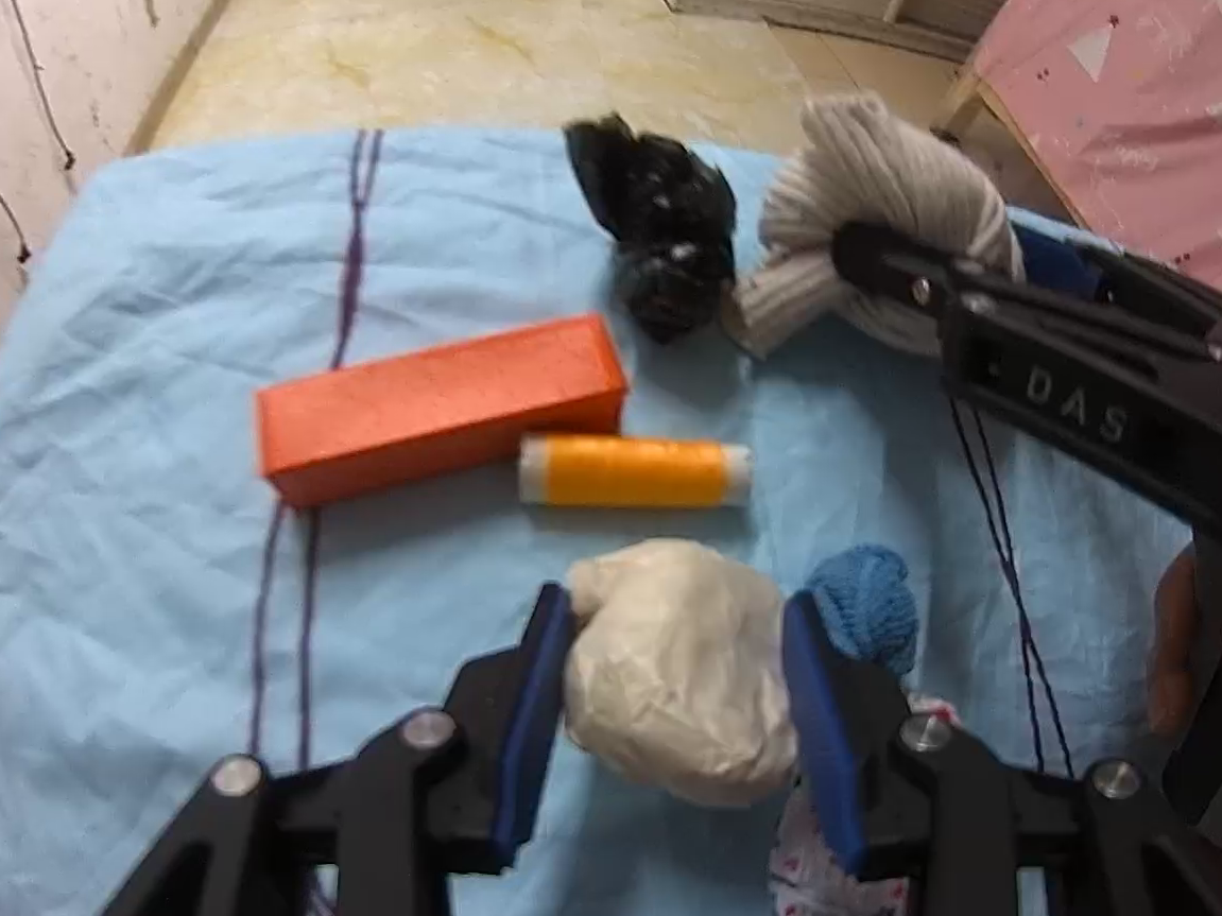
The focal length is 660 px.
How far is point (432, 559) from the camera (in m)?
0.15
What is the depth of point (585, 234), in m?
0.20
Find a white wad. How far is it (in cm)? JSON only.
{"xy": [677, 689], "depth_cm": 9.8}
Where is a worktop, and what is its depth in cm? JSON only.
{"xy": [136, 381], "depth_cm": 14.6}
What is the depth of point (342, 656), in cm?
13.4
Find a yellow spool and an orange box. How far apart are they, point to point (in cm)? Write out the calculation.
Yellow spool: at (635, 474), depth: about 15.7 cm
Orange box: at (444, 408), depth: about 14.3 cm
Difference in the image plane: about 4.6 cm
Depth difference = 15.7 - 14.3 = 1.4 cm
Distance = sqrt(difference in the image plane^2 + depth difference^2) = sqrt(4.6^2 + 1.4^2) = 4.8 cm
